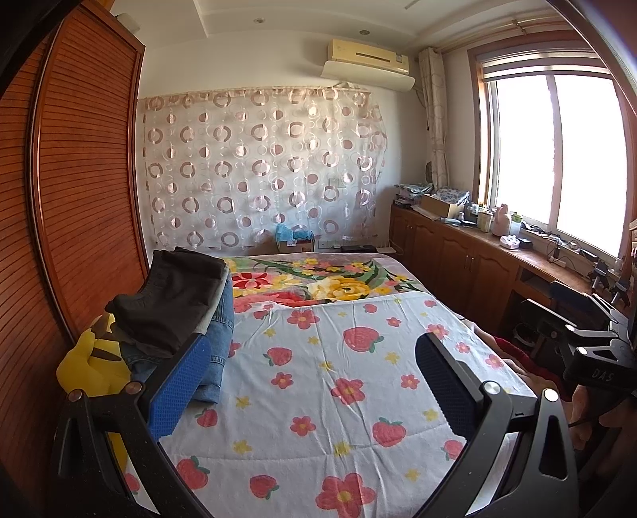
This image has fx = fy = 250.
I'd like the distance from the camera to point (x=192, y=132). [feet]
5.4 ft
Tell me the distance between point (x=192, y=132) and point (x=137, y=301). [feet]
6.3 ft
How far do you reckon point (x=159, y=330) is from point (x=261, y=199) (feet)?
6.2 ft
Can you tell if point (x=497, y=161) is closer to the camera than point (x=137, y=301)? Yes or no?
No
